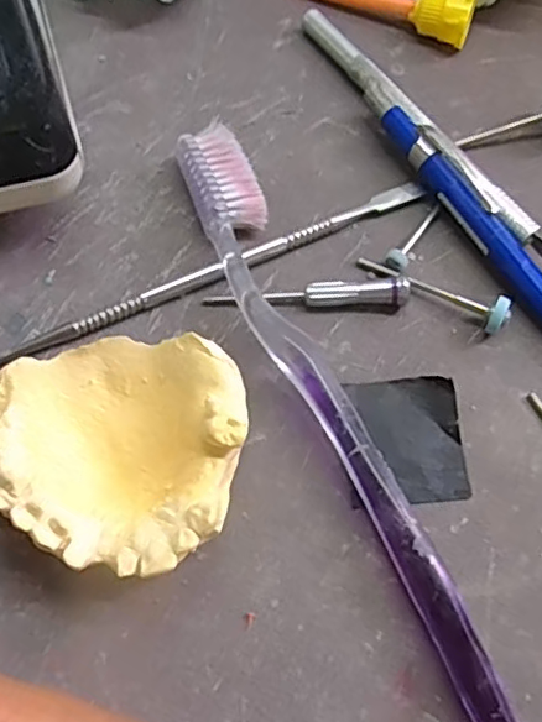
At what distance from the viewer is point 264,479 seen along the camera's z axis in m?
0.18

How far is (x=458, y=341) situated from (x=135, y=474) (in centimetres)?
9.9

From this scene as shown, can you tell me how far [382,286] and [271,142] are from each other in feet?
0.22

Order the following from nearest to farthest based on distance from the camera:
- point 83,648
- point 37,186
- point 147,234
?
point 83,648
point 37,186
point 147,234

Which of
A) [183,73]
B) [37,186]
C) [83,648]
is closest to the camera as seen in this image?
[83,648]

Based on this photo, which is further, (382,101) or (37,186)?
(382,101)

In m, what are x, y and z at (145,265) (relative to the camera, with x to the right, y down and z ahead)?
(-0.038, -0.029, 0.210)

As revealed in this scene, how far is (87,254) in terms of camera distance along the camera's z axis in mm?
210

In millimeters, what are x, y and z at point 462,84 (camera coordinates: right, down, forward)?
(67, -97, 247)

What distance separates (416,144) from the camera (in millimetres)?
219

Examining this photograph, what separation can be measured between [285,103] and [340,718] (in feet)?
0.62

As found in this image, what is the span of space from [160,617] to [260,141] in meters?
0.15

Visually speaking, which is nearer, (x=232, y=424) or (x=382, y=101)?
(x=232, y=424)

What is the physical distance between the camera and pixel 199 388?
0.564ft

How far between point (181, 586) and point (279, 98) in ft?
0.54

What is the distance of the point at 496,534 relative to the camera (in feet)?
0.59

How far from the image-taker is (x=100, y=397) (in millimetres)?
183

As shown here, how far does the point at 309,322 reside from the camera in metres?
0.20

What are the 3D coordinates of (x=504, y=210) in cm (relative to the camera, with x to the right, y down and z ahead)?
(7.0, -4.5, 20.9)

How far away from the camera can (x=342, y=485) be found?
0.18m

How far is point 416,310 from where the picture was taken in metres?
0.21

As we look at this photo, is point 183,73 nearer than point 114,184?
No

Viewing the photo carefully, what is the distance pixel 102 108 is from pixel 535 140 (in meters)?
0.15
